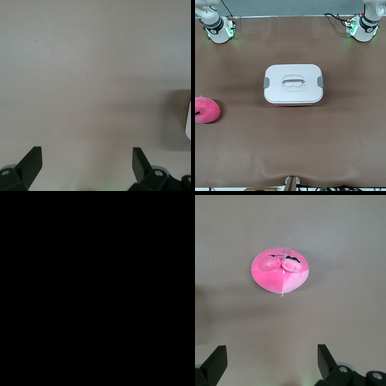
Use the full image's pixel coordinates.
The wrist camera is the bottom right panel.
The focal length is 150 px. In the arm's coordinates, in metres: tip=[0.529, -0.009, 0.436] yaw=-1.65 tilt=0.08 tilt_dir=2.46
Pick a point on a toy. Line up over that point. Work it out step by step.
Toy: at (281, 274)
Going straight down, the gripper lands at: (282, 291)
Gap right in the image ≈ -0.003 m
Gap up in the image ≈ 0.055 m
Image right, in the arm's axes = (cos(yaw), sin(yaw)) = (cos(-1.65), sin(-1.65)) = (-0.079, -0.997)
Image up, in the arm's axes = (-sin(yaw), cos(yaw)) = (0.997, -0.079)
Move = gap right · image right + gap up · image up = -0.003 · (-0.079, -0.997) + 0.055 · (0.997, -0.079) = (0.055, -0.001) m
New position = tip + move = (0.529, -0.009) + (0.055, -0.001) = (0.584, -0.010) m
Length of the move = √(0.055² + (-0.001)²) = 0.055 m
Lined up before moving (within 0.02 m)? 0.055 ≥ 0.02, so no
